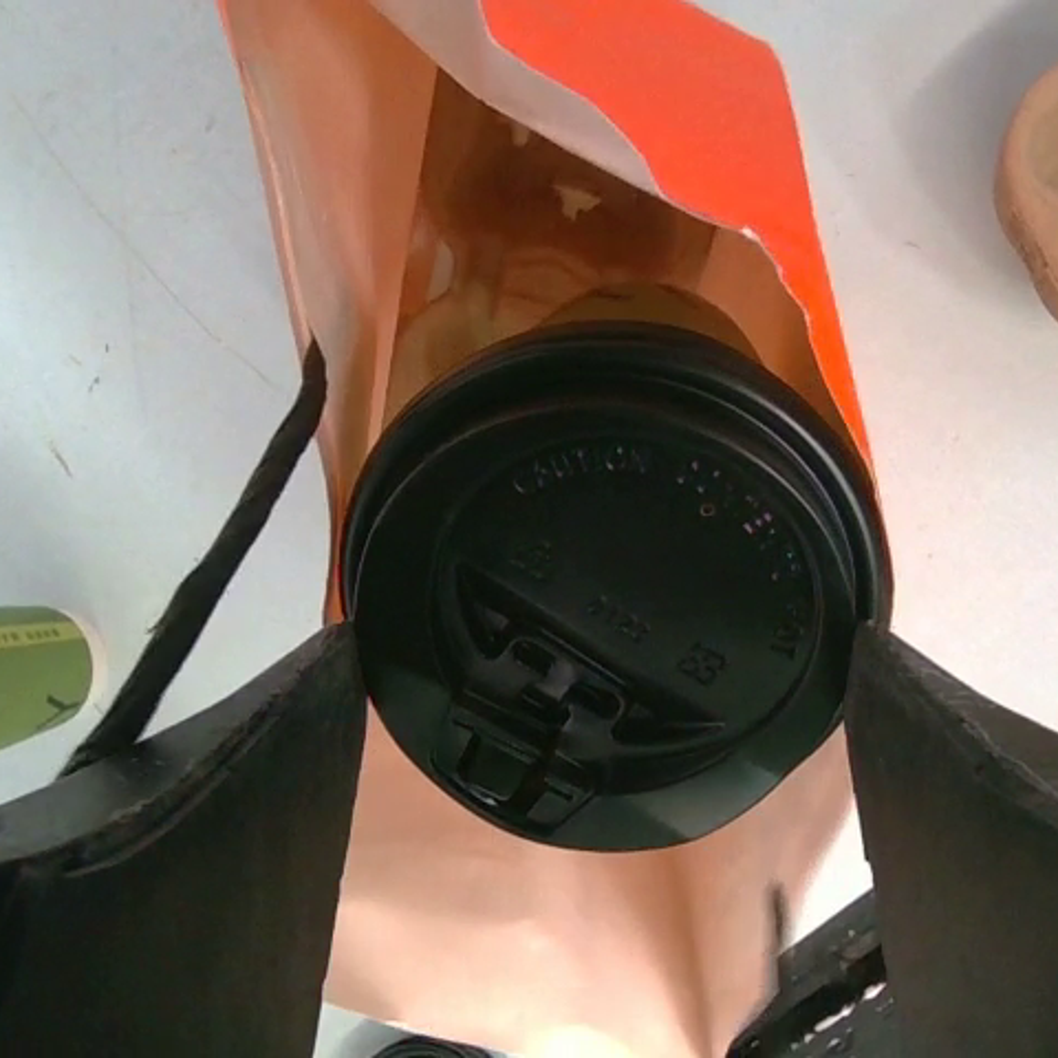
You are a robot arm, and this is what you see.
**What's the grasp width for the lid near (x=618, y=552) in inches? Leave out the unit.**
3

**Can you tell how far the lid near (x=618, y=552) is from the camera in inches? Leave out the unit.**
5

